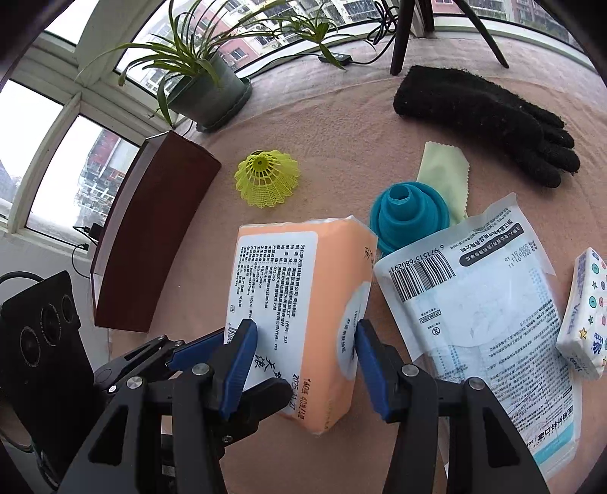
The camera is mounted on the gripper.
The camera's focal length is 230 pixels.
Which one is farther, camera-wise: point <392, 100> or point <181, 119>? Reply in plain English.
It would be point <181, 119>.
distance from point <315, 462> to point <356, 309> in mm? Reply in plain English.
About 154 millimeters, straight-line.
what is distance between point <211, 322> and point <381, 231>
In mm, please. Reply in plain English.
I'd say 200 millimeters.
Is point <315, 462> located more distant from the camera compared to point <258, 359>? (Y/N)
Y
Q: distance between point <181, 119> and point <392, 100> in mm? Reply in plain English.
~609 millimeters
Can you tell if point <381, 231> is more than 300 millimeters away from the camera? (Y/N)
N
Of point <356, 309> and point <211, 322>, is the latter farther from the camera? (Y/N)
Y
